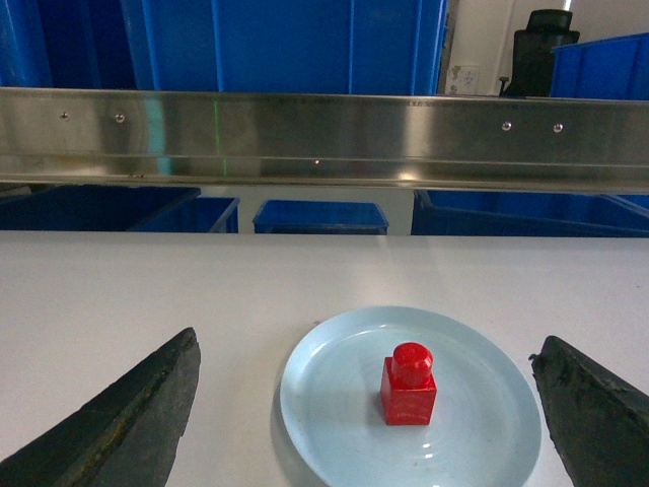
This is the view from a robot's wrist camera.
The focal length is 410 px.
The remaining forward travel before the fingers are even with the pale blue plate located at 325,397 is 138mm.
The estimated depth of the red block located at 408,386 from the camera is 279mm.
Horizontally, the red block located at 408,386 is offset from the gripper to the right.
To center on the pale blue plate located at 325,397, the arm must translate left.
